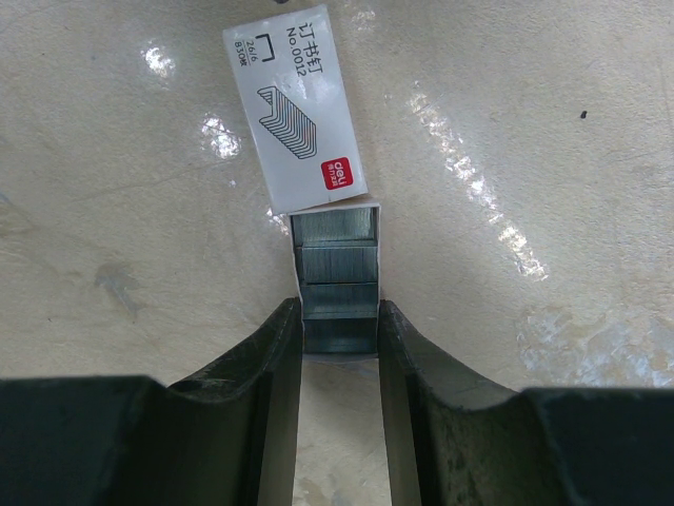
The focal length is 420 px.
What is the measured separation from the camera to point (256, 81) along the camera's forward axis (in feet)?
0.386

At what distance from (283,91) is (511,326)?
114mm

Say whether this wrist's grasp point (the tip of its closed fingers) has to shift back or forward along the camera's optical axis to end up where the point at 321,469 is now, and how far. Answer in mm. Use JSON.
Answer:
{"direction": "forward", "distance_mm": 26}

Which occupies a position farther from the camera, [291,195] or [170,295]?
[170,295]

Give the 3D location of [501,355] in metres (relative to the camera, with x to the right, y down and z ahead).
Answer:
(0.060, 0.037, 0.158)

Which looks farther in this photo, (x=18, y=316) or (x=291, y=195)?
(x=18, y=316)

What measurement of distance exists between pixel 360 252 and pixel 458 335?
5.4 centimetres

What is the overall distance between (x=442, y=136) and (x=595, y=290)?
79 mm

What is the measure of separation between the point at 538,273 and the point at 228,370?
11.5 cm

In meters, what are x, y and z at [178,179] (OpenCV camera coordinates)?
(-0.058, -0.027, 0.142)

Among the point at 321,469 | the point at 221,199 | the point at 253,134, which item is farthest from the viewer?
the point at 321,469

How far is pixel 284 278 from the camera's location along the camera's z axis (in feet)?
0.497

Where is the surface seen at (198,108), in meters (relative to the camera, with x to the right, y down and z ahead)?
(-0.048, -0.050, 0.136)

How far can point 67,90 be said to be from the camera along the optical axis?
13.5cm

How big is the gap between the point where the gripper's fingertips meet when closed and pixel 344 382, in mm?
33

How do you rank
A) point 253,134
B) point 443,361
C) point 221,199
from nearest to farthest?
point 443,361
point 253,134
point 221,199

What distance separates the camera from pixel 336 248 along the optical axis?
132mm

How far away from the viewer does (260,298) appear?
0.505 ft

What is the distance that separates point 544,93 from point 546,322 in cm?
8.0

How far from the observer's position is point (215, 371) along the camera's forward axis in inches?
3.24

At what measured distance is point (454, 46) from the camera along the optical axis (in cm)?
12.8

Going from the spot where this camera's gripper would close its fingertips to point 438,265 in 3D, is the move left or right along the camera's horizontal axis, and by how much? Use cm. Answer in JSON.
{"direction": "right", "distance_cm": 3.5}

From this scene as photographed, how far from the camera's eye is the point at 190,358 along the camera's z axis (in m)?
0.162

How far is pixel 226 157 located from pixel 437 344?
0.102 m

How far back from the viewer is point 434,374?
0.263 feet

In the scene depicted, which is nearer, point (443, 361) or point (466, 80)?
point (443, 361)

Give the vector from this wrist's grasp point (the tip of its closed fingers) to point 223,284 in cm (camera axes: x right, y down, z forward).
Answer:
(-4.3, -0.9, 0.3)
